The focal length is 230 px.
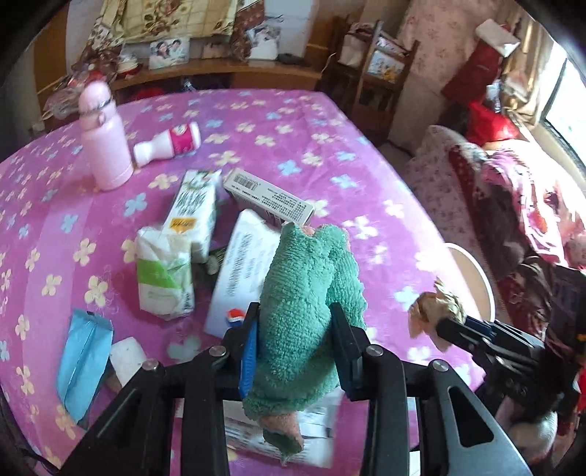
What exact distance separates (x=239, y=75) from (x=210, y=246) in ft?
4.104

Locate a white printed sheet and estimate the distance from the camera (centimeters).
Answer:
(241,271), 19.6 centimeters

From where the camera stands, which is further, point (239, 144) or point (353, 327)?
point (239, 144)

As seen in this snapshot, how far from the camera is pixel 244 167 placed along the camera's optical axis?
0.326 meters

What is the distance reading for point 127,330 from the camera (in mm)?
167

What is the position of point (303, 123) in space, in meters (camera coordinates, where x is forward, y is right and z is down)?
(0.455, 0.026, -0.292)

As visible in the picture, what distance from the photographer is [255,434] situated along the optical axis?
0.129m

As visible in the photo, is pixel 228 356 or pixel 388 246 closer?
pixel 228 356

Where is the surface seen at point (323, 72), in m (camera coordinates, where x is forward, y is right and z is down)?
(1.248, 0.231, -1.312)

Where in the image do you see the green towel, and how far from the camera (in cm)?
(311, 293), 10.6 cm

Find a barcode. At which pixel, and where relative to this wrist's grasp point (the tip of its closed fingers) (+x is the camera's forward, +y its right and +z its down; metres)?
(246,182), offset (0.108, -0.051, -0.111)

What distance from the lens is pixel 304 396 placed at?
87 mm

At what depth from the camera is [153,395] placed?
1.92 inches

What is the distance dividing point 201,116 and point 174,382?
0.514 meters

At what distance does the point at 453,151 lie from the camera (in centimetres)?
63.9

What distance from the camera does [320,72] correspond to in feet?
4.121

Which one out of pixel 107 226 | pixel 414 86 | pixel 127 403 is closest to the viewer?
pixel 127 403

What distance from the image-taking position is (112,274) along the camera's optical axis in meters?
0.191

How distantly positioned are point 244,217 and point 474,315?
37.3 centimetres

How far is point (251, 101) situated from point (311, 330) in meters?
0.597
